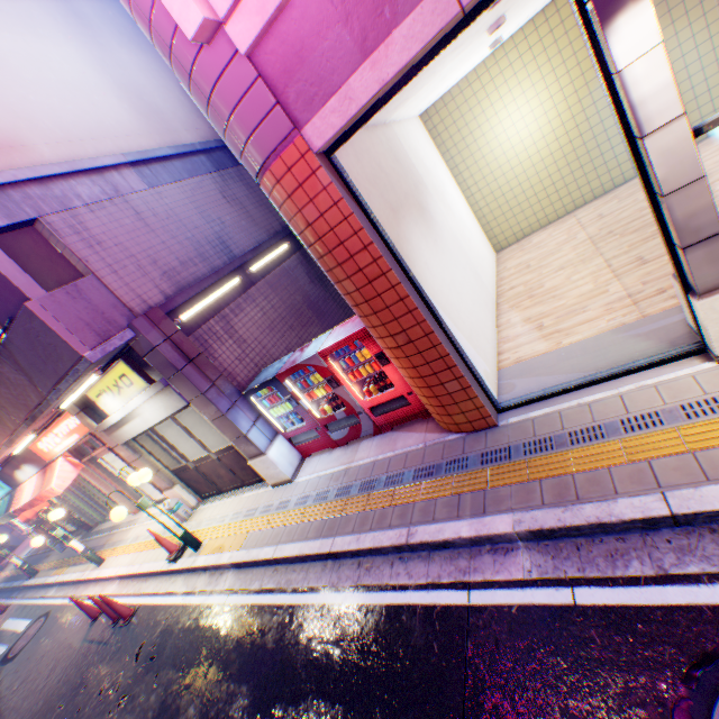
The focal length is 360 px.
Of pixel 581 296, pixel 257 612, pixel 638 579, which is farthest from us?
pixel 581 296

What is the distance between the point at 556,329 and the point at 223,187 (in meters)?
8.95

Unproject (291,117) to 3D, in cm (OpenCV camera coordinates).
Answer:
(-71, -254, 377)

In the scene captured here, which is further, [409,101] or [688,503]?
[409,101]

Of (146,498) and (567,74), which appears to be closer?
(146,498)

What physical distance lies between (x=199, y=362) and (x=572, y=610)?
674 cm

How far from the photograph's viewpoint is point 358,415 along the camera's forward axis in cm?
684

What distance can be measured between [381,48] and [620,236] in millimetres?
6489

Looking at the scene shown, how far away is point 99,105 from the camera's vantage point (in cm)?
767

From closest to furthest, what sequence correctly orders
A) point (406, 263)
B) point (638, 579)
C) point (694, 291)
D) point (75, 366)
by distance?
point (638, 579) < point (694, 291) < point (406, 263) < point (75, 366)

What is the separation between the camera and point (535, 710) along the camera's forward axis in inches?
111

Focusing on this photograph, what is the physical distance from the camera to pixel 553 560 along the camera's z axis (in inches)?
140

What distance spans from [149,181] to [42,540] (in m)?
10.3

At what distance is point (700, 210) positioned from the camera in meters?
3.25

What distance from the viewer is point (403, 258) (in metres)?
4.82

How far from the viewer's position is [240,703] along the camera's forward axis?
449 cm

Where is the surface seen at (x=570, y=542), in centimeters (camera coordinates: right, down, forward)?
(211, 182, 359)

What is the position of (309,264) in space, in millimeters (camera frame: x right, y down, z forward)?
(-1606, -3049, 11547)

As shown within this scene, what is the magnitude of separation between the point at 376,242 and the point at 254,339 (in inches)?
202

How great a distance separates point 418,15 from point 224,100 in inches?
82.9

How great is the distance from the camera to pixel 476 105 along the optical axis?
30.0 feet

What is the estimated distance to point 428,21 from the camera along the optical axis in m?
3.04

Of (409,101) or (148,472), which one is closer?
(409,101)
